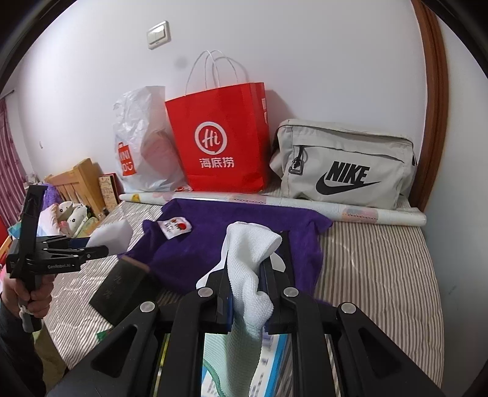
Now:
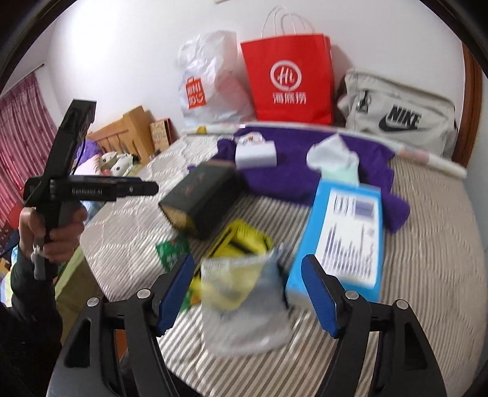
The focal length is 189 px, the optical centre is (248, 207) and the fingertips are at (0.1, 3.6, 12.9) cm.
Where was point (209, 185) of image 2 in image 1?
[125, 288]
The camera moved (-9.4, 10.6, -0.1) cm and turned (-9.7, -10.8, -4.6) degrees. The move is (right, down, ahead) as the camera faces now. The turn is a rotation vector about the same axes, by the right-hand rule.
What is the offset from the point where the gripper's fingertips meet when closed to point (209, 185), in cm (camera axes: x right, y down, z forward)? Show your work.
Match in image 1: (125, 288)
Lens distortion: too large to triangulate
Estimated depth ≈ 27.1 cm
Right of the camera = (x − centre x) × depth / focal length = (209 − 248) × 27.1 / 189 = -5.6 cm
Down from the camera = (y − centre y) × depth / focal length = (185 − 207) × 27.1 / 189 = -3.2 cm
Offset = (right, down, depth) − fingertips = (-5.6, -3.2, 27.1) − (0.1, 3.6, 12.9) = (-5.7, -6.8, 14.2) cm
Between the fingers? no
